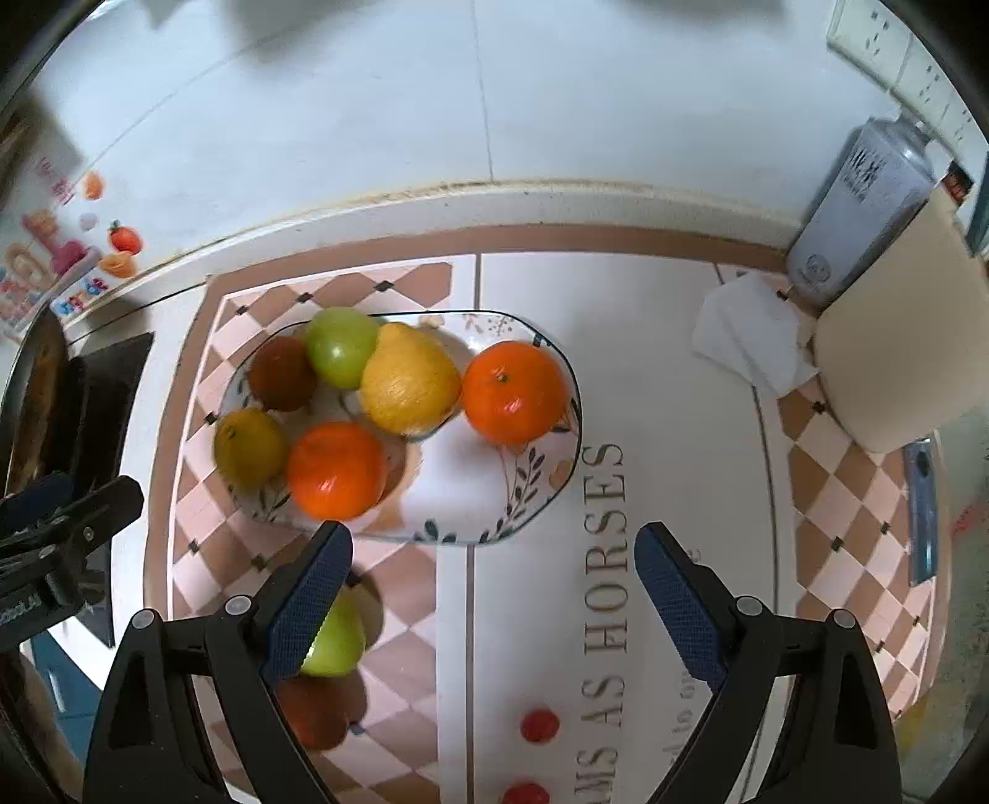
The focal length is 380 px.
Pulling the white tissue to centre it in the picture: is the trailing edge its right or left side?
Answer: right
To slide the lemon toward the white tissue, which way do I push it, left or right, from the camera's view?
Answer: right
